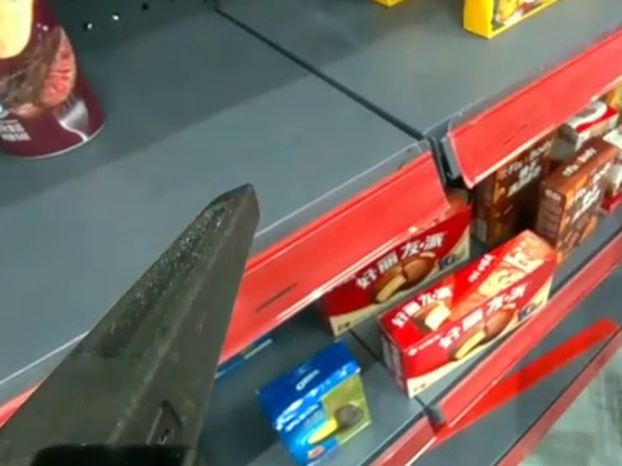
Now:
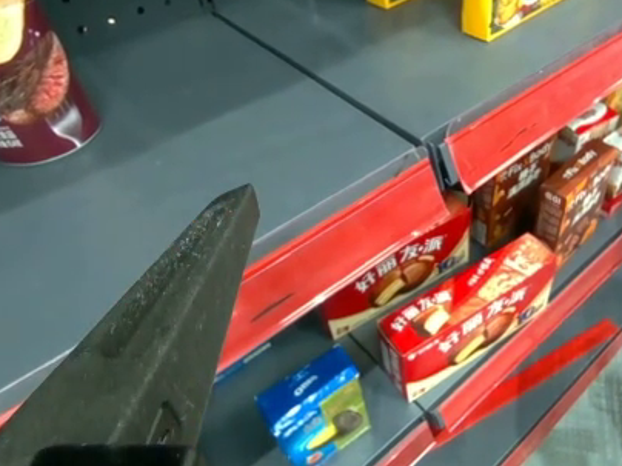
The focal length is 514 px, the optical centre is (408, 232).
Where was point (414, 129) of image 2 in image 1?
[417, 124]
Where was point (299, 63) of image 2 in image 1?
[302, 60]
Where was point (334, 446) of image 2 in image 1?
[336, 441]
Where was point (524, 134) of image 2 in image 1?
[524, 130]
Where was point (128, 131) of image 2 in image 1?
[134, 125]
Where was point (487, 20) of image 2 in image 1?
[488, 17]
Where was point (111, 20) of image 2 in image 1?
[116, 17]
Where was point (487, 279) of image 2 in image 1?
[487, 275]
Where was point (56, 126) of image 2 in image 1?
[63, 120]
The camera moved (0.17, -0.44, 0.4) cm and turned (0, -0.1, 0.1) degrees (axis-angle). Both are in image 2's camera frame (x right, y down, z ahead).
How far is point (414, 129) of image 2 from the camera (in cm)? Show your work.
In image 1: (417, 124)
Lens distortion: small
Without the rotation = (417, 124) rotated by (0, 0.1, -0.1) degrees = (418, 124)
Disparity in y = 124 − 129 = -5 px, too small to triangulate
Depth by eye ≈ 31.1 cm
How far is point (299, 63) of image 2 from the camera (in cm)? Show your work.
In image 1: (302, 60)
Lens distortion: small
Without the rotation = (302, 60) rotated by (0, 0.1, -0.1) degrees = (303, 60)
Disparity in x = 303 − 299 = 4 px, too small to triangulate
Depth by eye ≈ 37.2 cm
